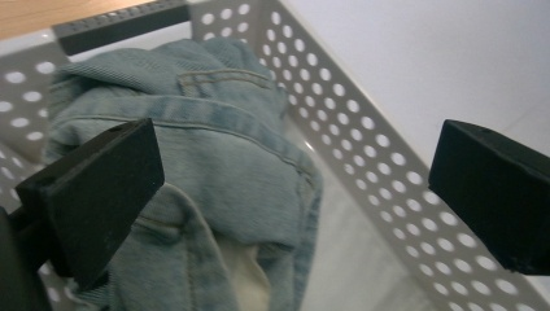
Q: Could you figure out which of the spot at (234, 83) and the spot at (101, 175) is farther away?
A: The spot at (234, 83).
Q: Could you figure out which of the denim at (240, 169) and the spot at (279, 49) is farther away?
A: The spot at (279, 49).
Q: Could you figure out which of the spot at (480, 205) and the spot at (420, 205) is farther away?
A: The spot at (420, 205).
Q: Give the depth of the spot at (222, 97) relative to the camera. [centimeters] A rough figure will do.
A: Approx. 14 cm.
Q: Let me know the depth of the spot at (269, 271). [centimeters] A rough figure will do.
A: Approx. 15 cm.
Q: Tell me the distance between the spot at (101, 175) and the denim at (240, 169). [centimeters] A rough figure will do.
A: Approx. 6 cm.
